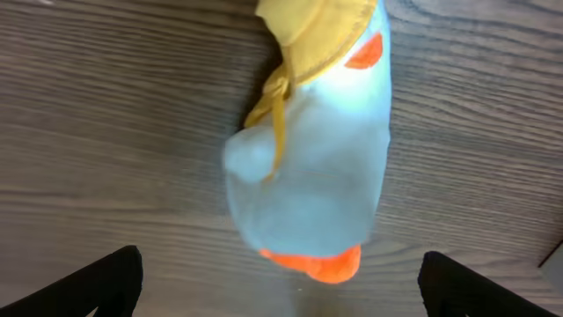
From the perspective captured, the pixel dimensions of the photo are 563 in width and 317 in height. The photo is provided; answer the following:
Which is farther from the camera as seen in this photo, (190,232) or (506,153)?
(190,232)

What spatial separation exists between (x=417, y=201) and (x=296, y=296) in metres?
0.140

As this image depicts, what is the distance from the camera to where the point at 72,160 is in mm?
204

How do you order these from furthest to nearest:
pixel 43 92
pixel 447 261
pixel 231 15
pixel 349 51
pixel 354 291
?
pixel 354 291, pixel 43 92, pixel 231 15, pixel 349 51, pixel 447 261

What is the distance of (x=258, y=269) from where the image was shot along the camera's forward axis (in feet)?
0.809

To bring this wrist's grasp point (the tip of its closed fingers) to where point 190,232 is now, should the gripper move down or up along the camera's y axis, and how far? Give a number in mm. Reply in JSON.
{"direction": "down", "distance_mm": 26}

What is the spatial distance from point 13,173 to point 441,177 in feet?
1.019

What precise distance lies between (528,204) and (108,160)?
0.976ft

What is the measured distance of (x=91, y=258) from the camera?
10.00 inches

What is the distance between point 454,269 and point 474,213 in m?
0.155

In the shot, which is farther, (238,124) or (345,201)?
(238,124)

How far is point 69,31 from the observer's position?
0.161 metres

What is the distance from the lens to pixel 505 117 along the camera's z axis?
169 mm

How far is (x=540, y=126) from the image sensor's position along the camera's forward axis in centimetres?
17.0

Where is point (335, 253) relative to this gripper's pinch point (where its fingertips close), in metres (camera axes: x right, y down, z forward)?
(0.026, 0.011, 0.042)

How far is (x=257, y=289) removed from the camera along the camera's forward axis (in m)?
0.260

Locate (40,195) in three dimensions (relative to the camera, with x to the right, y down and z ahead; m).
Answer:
(-0.192, 0.029, 0.222)

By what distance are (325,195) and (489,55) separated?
0.398ft

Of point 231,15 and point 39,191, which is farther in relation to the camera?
point 39,191

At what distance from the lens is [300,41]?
115mm

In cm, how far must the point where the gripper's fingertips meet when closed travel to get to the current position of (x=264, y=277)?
17.3

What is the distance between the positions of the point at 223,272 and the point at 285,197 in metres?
0.161

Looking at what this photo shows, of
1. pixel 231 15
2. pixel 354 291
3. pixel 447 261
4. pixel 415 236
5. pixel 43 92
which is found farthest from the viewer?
pixel 354 291

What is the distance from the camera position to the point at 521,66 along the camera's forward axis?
15.4cm

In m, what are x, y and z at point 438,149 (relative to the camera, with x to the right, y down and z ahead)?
(0.099, -0.006, 0.182)

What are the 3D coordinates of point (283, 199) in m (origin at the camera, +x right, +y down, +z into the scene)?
(0.000, 0.018, 0.126)

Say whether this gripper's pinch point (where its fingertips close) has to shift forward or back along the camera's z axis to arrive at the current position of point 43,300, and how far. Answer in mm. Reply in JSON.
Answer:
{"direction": "back", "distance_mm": 36}
